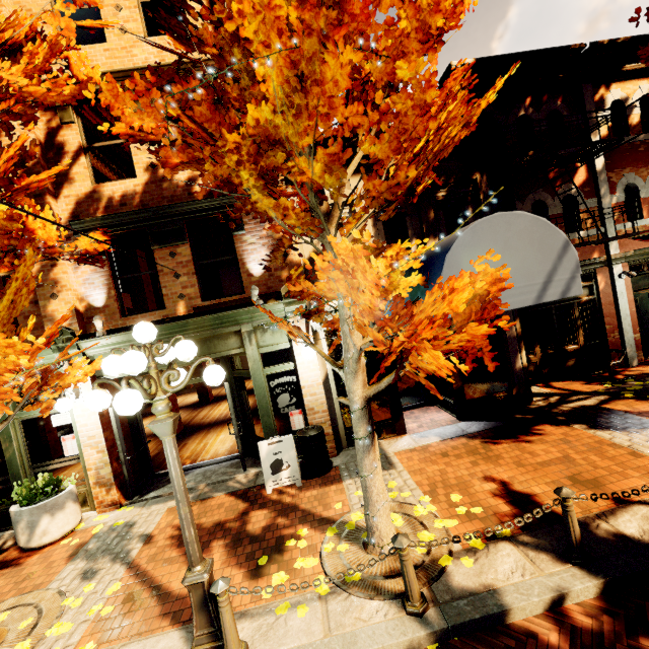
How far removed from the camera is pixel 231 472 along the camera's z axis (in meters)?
7.87

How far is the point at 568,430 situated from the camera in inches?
267

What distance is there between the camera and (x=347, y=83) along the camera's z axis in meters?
2.98

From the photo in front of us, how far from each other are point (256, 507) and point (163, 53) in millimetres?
9945

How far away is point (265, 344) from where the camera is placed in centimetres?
768

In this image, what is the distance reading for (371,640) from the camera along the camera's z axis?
3.34 m

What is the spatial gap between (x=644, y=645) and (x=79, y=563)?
7732 mm

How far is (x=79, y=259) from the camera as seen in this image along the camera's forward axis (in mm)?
5656

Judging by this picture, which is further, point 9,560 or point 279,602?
point 9,560

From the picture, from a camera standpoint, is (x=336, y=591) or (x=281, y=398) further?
(x=281, y=398)

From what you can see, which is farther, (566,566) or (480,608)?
(566,566)

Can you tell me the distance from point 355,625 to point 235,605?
63.5 inches

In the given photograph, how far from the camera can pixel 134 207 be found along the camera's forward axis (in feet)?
23.9

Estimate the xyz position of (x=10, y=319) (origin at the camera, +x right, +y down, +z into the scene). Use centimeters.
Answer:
(-458, -7, 473)

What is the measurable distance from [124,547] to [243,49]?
7.82m

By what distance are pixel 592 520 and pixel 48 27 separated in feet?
44.1

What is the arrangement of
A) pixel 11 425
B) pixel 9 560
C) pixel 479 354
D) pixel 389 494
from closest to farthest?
pixel 479 354 → pixel 389 494 → pixel 9 560 → pixel 11 425

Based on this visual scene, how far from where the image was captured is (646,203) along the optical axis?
9.88 metres

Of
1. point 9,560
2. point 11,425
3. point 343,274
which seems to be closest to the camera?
point 343,274

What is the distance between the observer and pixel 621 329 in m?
9.78

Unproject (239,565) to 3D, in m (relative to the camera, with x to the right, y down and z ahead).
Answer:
(-1.26, 3.59, 4.83)

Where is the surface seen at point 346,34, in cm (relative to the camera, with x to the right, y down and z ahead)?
(21, -277, 310)

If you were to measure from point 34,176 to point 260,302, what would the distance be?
4.11m
